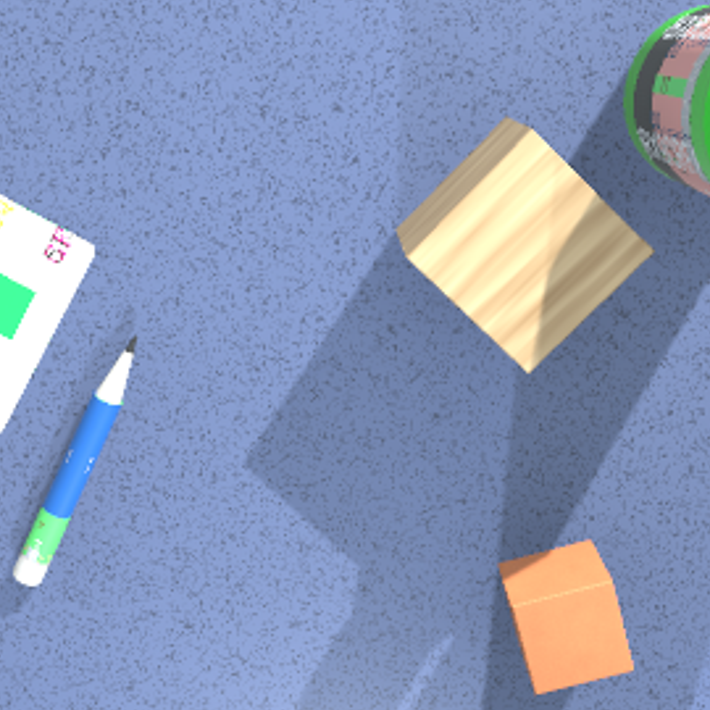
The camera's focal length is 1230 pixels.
How far from the camera would you say the marker at pixel (74, 472) is? Tell me briefly.
Close to 18.6 inches.

Which object, the point at (553, 385) or the block at pixel (521, 243), has more distance to the camera? Tell me briefly.
Farther: the point at (553, 385)

Identify the one closer to the camera: the point at (574, 306) or the point at (637, 374). Tell me briefly.
Going with the point at (574, 306).

Please determine how far apart the block at pixel (521, 243) and the marker at pixel (74, 472) are. Tell me briefly.
Looks like 7.6 inches.

depth of the point at (590, 243)
Tell me briefly.
16.0 inches or so.

What's the range from the camera to the point at (506, 1)? Tell me briefly.
Roughly 17.4 inches.

